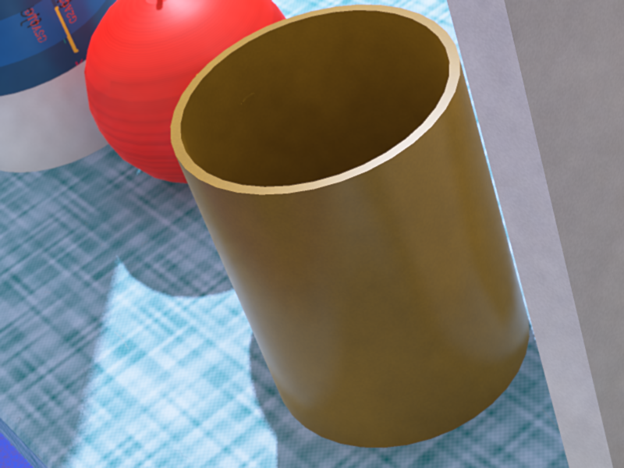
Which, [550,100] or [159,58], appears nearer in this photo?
[550,100]

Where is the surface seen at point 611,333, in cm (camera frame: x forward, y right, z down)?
(38.6, 7.7, 2.5)

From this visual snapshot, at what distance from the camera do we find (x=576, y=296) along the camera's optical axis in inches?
14.50

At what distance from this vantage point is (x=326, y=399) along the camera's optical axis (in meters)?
0.460

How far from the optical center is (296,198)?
40.1 cm

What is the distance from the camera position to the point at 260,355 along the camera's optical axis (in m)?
0.514

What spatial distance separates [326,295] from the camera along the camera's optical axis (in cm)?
42.5

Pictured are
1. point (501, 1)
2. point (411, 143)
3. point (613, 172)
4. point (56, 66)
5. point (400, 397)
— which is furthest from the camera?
point (56, 66)

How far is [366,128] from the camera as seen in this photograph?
19.24 inches

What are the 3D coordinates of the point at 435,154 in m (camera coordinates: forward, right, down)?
(0.410, 0.034, -0.021)

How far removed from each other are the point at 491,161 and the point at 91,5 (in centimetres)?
29.3

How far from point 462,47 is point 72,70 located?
12.05 inches

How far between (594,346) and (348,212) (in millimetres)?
74

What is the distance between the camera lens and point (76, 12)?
0.598 m

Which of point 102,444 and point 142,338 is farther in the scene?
point 142,338

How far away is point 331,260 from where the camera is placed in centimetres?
41.6

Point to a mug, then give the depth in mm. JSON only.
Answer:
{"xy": [367, 249], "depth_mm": 414}
